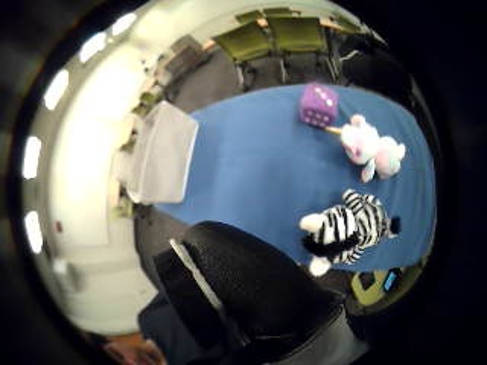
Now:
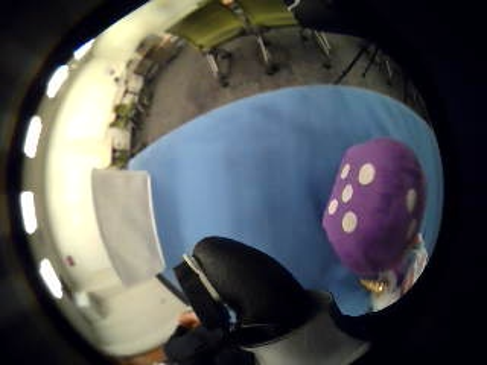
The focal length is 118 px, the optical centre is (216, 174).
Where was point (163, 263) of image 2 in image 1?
[183, 195]
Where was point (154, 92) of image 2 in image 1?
[180, 90]
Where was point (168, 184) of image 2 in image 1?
[214, 125]
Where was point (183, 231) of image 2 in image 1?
[220, 150]
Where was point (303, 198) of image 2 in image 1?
[292, 115]
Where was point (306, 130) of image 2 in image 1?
[292, 95]
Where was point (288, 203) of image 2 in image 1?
[285, 117]
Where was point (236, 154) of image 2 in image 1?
[262, 103]
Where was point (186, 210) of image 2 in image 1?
[227, 134]
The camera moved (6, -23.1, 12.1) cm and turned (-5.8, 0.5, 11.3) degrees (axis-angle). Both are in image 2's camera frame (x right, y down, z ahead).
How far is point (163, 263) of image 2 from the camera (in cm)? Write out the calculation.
In image 1: (183, 195)
Lens distortion: too large to triangulate
Depth by eye ≈ 29.6 cm
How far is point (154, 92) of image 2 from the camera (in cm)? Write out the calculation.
In image 1: (180, 90)
Lens distortion: too large to triangulate
Depth by eye ≈ 199.6 cm
